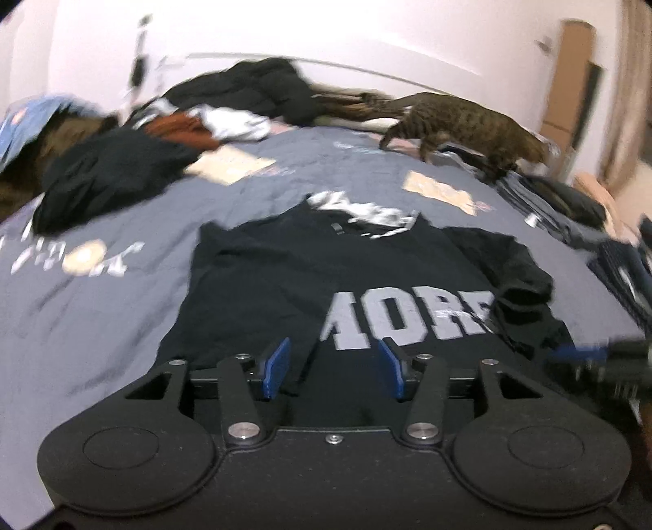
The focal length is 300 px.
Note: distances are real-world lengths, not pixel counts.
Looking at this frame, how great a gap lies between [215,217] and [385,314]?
27.0 centimetres

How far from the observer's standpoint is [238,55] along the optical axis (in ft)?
3.99

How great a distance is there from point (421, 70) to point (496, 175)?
2.960 ft

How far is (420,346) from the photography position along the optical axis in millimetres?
264

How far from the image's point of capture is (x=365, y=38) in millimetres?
1258

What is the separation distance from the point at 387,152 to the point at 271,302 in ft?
2.77

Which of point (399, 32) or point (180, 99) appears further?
point (399, 32)

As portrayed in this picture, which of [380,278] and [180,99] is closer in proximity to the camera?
[380,278]

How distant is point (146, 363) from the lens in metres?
0.20

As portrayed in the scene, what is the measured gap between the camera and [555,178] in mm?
1521

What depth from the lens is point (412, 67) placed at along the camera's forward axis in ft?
4.48

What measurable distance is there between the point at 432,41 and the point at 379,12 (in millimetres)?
339

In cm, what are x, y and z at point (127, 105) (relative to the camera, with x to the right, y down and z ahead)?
(-111.3, -87.7, 117.2)

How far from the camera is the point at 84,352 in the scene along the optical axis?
0.601 ft

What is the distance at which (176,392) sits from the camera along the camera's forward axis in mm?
73

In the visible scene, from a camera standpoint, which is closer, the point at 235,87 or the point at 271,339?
the point at 271,339

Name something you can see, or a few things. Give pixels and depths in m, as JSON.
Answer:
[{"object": "black T-shirt", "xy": [261, 285], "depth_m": 0.282}, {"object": "black jacket", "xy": [253, 90], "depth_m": 1.047}, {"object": "tabby cat", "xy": [469, 126], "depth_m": 0.786}, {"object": "grey quilt", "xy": [102, 318], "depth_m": 0.217}]

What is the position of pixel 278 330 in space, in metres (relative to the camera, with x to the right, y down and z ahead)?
(-0.046, 0.051, 0.245)
